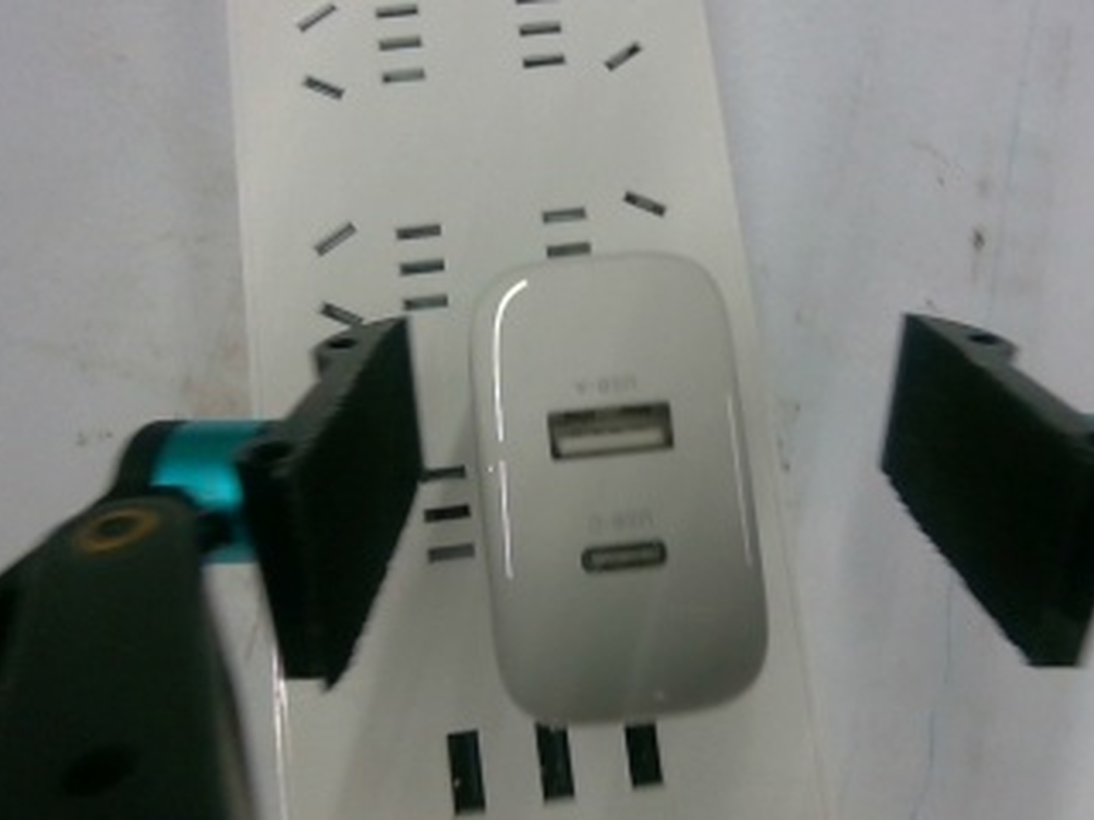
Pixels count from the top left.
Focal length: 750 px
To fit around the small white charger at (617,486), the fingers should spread 28 mm.
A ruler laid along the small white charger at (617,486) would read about 48 mm.
